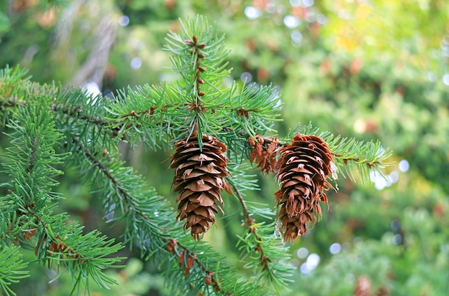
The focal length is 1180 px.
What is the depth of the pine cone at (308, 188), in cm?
77.5
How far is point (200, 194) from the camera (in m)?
0.764
